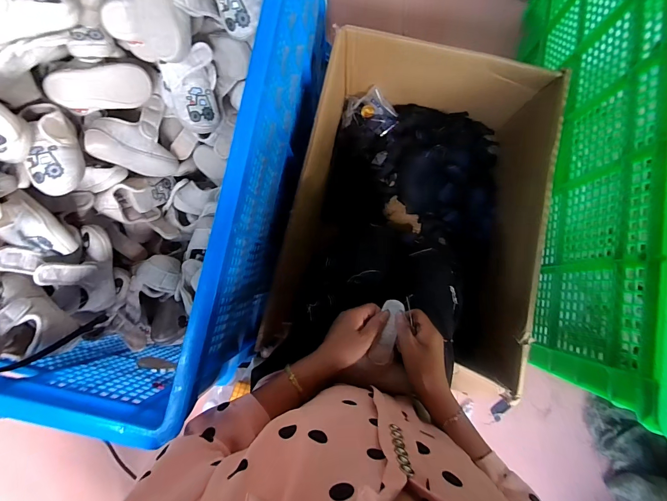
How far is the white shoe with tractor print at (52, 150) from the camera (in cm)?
52.3
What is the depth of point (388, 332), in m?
0.483
